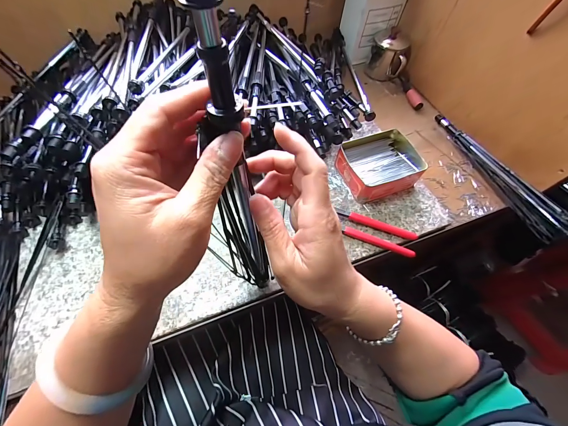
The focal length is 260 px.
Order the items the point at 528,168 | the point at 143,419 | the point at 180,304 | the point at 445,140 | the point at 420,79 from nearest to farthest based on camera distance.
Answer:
the point at 180,304 → the point at 143,419 → the point at 528,168 → the point at 445,140 → the point at 420,79

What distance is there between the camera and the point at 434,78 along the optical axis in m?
0.582

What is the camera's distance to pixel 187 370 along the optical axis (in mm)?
439

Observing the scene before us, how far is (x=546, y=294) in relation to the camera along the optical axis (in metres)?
1.115

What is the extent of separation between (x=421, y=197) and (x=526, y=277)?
1.141 metres

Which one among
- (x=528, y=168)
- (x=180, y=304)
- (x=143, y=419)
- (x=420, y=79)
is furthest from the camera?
(x=420, y=79)

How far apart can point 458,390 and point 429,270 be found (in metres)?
0.821

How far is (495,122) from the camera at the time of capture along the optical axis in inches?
19.91

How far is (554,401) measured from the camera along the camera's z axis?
4.042 feet

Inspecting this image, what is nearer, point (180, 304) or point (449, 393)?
point (449, 393)

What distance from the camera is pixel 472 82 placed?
0.510 metres

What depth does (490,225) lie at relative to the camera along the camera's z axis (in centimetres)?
109.7

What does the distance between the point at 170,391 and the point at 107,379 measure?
0.321 metres

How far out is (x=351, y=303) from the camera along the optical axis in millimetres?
202

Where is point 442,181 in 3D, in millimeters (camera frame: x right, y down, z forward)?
(303, -60, 502)

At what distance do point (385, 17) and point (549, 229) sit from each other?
535mm

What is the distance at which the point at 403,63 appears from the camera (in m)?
0.585

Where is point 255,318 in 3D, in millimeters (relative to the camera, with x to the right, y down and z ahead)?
(-52, 195, 487)

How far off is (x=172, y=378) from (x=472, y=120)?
0.744 meters

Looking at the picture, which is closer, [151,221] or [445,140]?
[151,221]

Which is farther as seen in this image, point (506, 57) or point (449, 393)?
point (506, 57)

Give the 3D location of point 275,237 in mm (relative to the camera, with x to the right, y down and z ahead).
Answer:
(-6, 17, 186)

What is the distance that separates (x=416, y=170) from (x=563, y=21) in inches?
10.62
